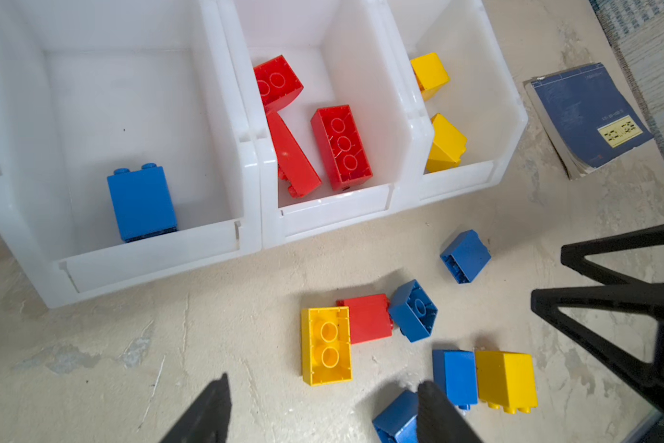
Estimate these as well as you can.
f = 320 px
If the blue lego at pixel (144, 208) moves to the left, does it get farther from the gripper?
Answer: yes
Would the fingers be to the left of the yellow brick at pixel (505, 370) in this picture?
Answer: yes
Keeping the red lego at pixel (338, 142) where it is, which way must the yellow brick at pixel (505, 370) be moved to reach it, right or left?
Answer: left
With respect to the red lego at pixel (338, 142), does the yellow brick at pixel (505, 370) appear down or up in the frame?
Answer: down
In screen terms, is the blue lego at pixel (144, 208) up or down from the yellow brick at pixel (505, 370)?
Answer: up
